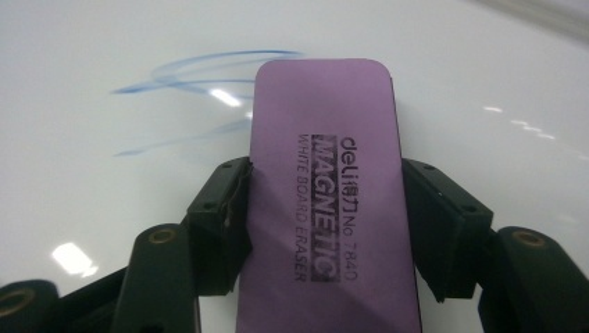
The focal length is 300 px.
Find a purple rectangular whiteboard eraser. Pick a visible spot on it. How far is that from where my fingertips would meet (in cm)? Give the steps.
Where the fingertips would meet: pixel (317, 183), depth ~ 11.2 cm
Purple rectangular whiteboard eraser: pixel (328, 279), depth ~ 8.0 cm
Forward = object depth - fingertip depth = 8.0 - 11.2 = -3.2 cm
Right of the fingertips ~ 0.0 cm
Down from the fingertips ~ 2.3 cm
Straight-line distance = sqrt(forward**2 + right**2 + down**2) = sqrt((-3.2)**2 + 0.0**2 + 2.3**2) = 3.9 cm
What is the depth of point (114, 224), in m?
0.122
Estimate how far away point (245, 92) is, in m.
0.143
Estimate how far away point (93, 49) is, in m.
0.155
